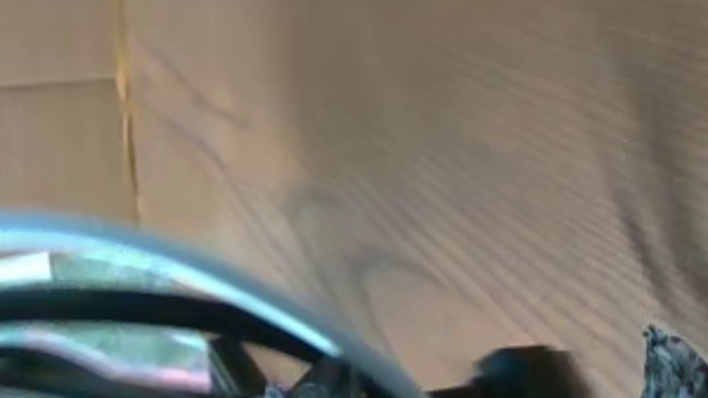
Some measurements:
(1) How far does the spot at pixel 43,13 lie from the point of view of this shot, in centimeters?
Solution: 85.3 centimeters
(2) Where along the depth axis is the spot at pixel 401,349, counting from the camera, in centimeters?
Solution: 38.6 centimeters
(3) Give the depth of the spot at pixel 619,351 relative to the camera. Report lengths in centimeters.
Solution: 24.0 centimeters
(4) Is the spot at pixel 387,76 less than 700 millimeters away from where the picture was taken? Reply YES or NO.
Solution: YES
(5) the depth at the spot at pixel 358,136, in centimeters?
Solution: 39.0 centimeters
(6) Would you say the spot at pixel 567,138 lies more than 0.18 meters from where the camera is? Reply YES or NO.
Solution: YES
